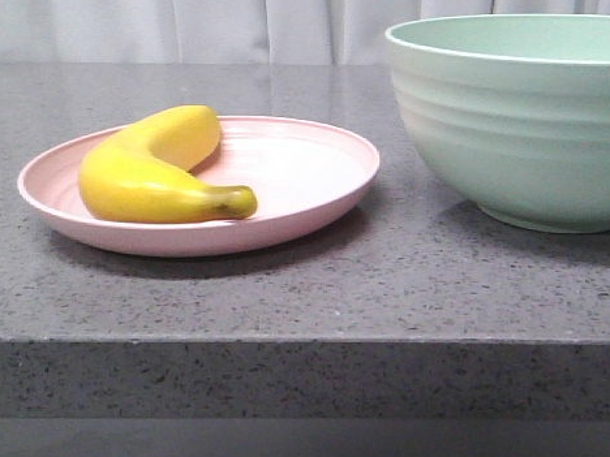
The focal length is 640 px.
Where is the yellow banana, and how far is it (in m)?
(142, 173), 0.285 m
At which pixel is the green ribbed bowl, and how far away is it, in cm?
(545, 124), 27.0 cm
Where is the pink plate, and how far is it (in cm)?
(304, 171), 42.9 cm
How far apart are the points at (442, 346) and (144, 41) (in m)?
0.735
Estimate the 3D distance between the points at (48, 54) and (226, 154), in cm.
53.1
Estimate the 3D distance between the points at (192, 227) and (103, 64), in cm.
66.3
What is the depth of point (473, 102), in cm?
28.1
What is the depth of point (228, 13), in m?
0.813
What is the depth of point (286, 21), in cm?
81.0
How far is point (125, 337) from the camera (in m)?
0.253
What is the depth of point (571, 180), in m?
0.283
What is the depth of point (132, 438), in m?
0.295
